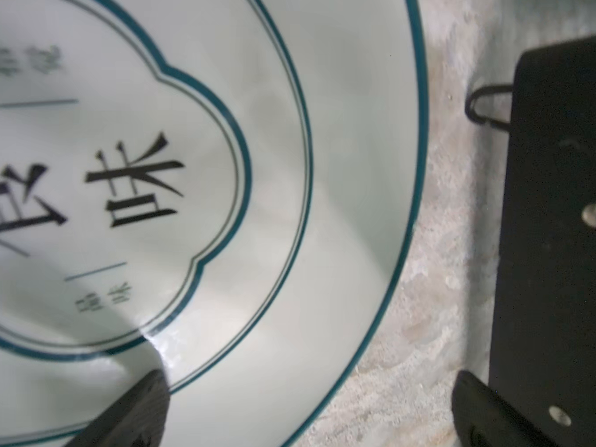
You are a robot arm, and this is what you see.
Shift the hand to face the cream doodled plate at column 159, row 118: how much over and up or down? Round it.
Left by 4 centimetres, up by 7 centimetres.
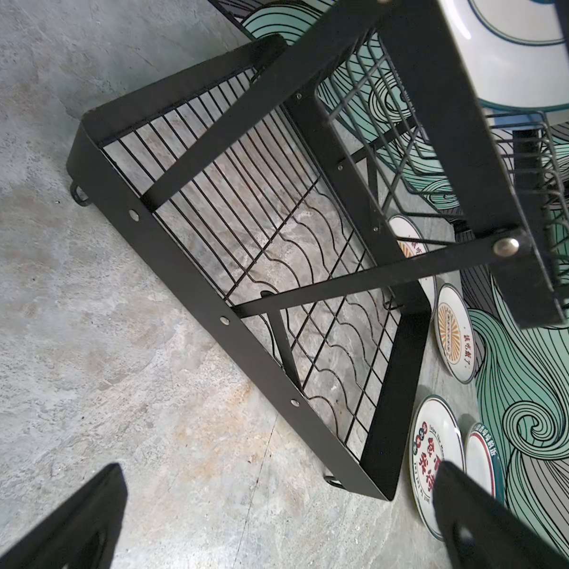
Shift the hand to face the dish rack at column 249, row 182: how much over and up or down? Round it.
Left by 3 centimetres, up by 3 centimetres.
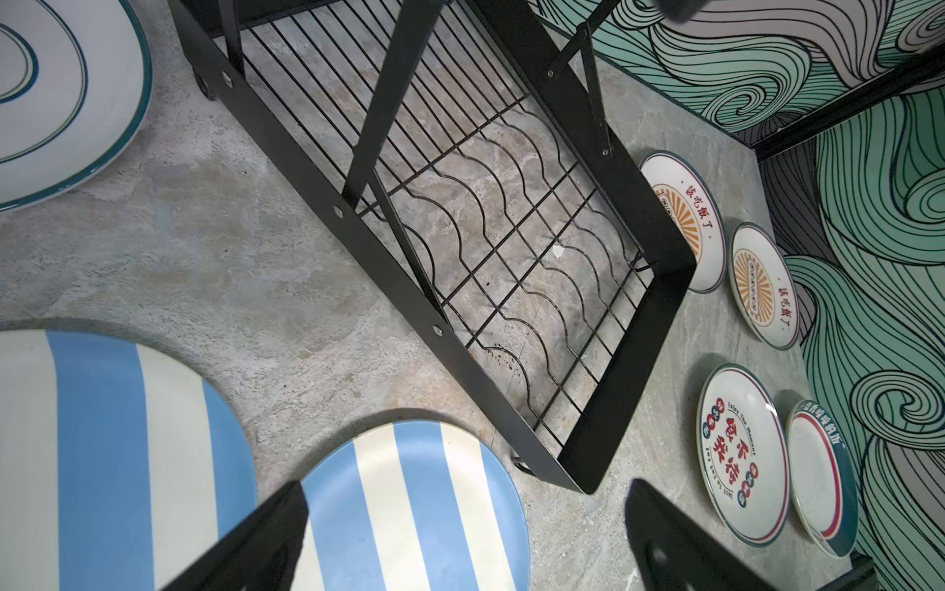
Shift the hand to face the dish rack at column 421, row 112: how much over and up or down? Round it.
Left by 4 centimetres, up by 10 centimetres.
